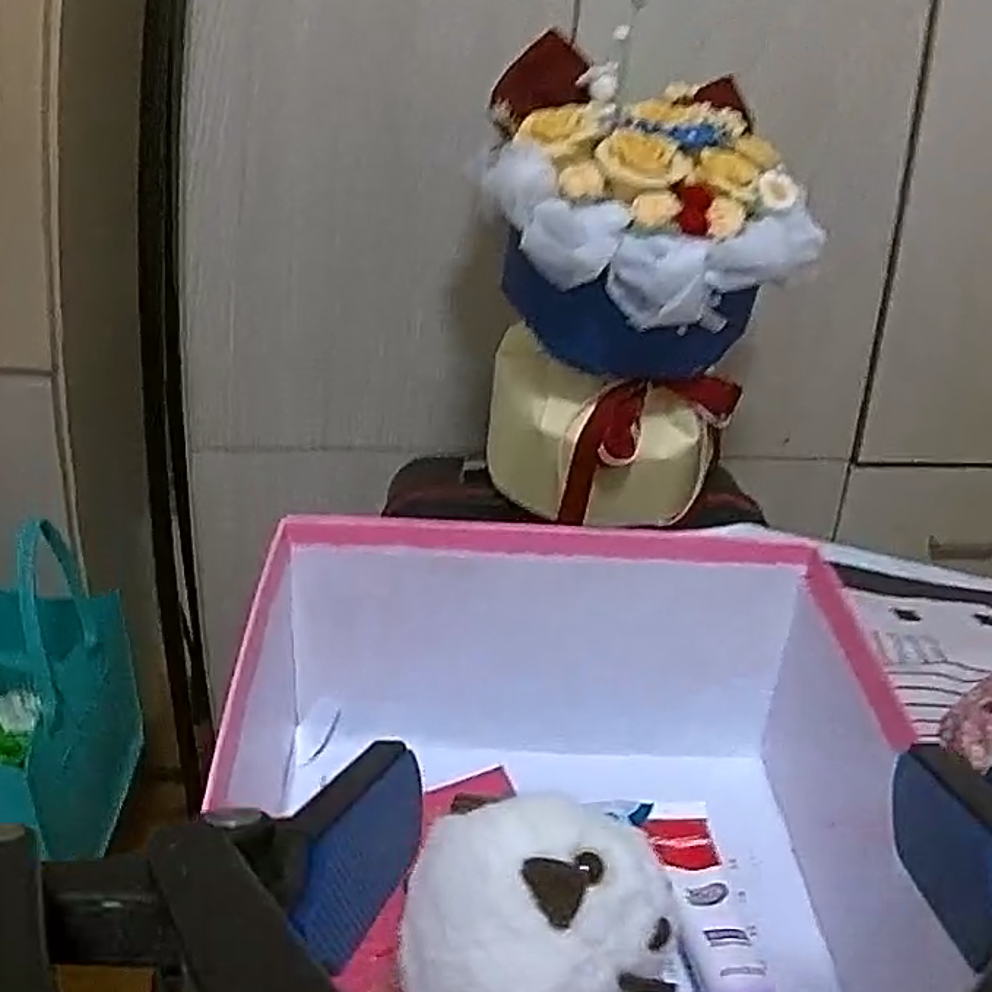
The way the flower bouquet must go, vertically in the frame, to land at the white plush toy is down.
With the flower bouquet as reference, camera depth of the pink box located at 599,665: closer.
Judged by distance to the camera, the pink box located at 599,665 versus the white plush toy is farther.
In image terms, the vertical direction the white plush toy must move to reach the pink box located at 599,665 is up.
